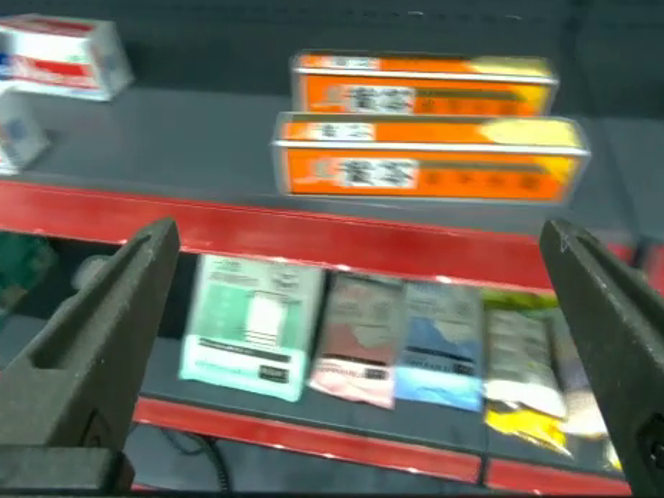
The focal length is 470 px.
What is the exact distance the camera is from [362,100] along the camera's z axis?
1.208 ft

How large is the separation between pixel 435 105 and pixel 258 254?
177mm

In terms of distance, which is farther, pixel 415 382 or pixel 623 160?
pixel 415 382

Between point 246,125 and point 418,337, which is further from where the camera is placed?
point 418,337

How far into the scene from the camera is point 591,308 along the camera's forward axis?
106 mm

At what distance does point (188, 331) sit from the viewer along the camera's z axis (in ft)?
2.209

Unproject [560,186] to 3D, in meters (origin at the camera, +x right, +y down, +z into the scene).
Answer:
(0.144, -0.039, 0.303)

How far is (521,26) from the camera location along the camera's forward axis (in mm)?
497

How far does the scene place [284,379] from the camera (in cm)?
65.0

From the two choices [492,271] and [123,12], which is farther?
[123,12]

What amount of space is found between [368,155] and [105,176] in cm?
19.5

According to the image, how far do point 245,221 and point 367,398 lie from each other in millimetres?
403

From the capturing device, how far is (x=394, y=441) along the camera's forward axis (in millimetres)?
627

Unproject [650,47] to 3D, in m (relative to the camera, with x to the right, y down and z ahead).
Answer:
(0.314, -0.199, 0.473)

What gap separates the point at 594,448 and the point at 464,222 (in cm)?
47.3

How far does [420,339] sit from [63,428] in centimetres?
63.1

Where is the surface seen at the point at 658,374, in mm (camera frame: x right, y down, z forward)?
(56, 22, 83)

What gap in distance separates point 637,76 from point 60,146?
506 millimetres

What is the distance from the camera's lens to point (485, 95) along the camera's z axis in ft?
1.165

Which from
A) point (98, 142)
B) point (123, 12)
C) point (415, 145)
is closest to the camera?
point (415, 145)

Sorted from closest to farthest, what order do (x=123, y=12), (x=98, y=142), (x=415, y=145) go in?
(x=415, y=145) < (x=98, y=142) < (x=123, y=12)

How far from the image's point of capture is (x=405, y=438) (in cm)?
62.5

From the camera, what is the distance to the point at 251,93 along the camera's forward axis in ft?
1.390
